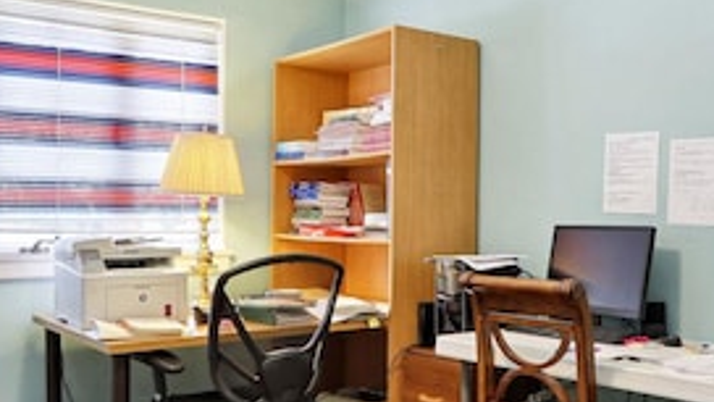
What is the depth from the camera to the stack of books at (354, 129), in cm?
359.8
